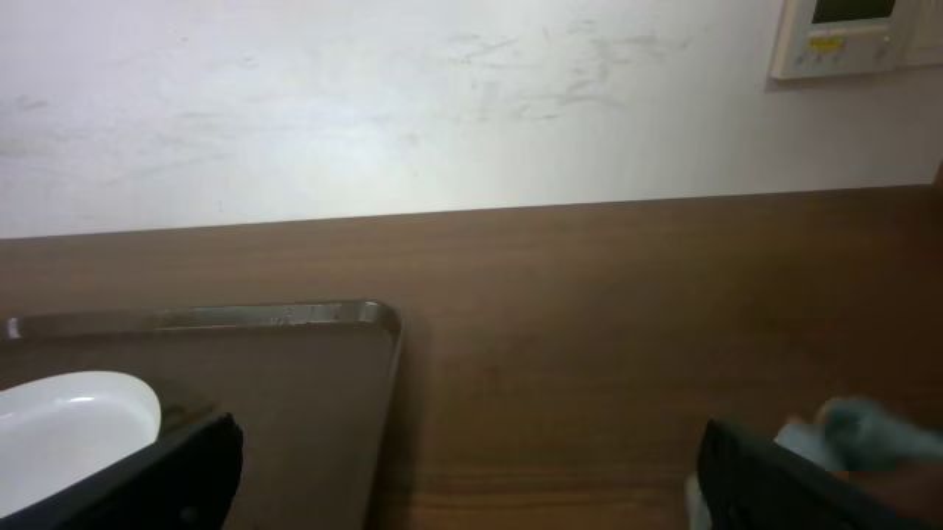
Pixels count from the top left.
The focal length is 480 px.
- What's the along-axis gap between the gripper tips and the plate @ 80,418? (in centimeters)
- 18.9 centimeters
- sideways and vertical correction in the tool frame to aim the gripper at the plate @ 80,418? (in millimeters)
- 279 millimeters left; 172 millimeters down
